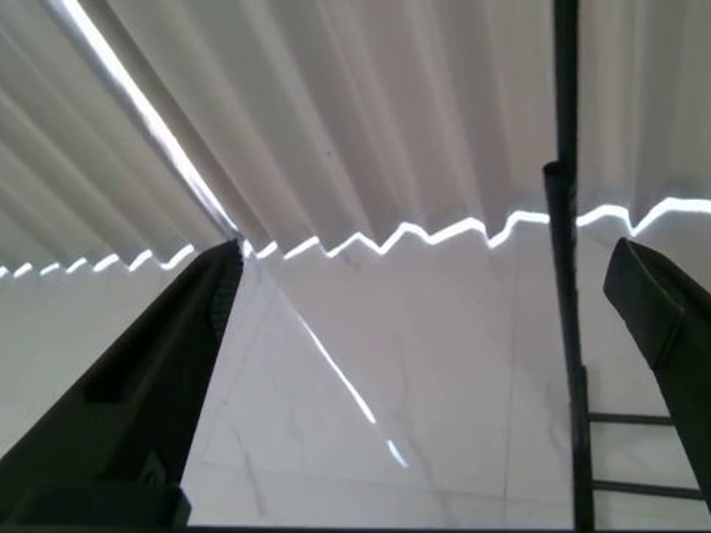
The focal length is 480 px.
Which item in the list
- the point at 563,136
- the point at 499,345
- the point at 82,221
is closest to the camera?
the point at 563,136

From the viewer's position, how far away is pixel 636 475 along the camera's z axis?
0.90 meters

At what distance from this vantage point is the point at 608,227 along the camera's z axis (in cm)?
127.8

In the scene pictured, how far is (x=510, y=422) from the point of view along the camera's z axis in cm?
105.0

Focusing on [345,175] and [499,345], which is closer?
[499,345]

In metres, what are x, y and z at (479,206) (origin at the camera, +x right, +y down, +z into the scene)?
(0.364, -0.175, 1.390)

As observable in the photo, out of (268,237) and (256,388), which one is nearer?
(256,388)

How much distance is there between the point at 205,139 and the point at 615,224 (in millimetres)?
1171

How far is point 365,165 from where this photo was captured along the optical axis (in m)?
1.40

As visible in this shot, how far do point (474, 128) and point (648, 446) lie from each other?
842 millimetres

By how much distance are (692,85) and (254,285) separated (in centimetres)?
130.6

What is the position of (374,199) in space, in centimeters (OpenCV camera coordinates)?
(5.9, -20.6, 148.0)

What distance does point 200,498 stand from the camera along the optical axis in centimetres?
116.6

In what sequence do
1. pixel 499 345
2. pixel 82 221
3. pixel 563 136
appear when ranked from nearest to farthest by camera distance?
1. pixel 563 136
2. pixel 499 345
3. pixel 82 221

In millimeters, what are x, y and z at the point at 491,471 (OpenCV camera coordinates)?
(288, 437, 997)

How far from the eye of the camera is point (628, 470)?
3.002 feet

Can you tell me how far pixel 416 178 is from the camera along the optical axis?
1.40m

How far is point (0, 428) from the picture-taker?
1.53 meters

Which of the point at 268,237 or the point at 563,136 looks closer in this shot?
the point at 563,136

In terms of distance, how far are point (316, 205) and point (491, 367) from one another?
28.85 inches

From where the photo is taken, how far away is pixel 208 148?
1418mm

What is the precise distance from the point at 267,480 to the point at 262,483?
1.2 cm

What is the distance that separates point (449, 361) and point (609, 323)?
0.40 metres
